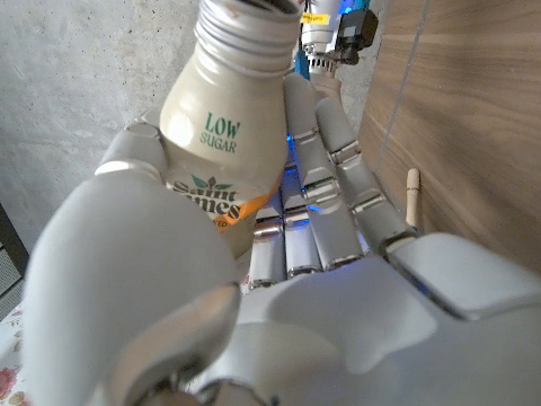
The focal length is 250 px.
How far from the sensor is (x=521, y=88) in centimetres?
29.3

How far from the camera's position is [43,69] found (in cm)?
79.9

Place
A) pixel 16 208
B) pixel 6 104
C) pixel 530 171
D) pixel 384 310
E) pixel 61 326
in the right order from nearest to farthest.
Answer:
pixel 61 326 < pixel 384 310 < pixel 530 171 < pixel 6 104 < pixel 16 208

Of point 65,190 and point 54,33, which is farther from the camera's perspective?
point 65,190

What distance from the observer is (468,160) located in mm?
353

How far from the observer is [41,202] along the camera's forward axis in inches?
40.87

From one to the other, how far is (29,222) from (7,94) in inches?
22.10

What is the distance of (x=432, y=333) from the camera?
0.06 metres

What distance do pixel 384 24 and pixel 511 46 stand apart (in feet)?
1.52

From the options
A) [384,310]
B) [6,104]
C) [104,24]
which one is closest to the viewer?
[384,310]

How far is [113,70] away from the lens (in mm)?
794

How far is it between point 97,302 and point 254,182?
6.8 cm

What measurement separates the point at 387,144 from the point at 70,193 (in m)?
1.21

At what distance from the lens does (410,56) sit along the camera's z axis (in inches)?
21.09

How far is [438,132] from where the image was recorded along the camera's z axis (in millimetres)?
422

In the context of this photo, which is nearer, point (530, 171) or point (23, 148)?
point (530, 171)

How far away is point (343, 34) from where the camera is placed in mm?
249

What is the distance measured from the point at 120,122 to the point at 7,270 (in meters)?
0.97

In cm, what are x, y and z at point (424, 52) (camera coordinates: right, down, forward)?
(27.0, -24.6, 48.6)

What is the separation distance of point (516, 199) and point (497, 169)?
0.133 ft

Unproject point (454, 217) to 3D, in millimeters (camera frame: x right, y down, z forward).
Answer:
(244, 18, 365)

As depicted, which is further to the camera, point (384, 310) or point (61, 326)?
point (384, 310)

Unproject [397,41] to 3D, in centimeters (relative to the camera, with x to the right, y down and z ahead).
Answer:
(28.1, -33.4, 60.8)
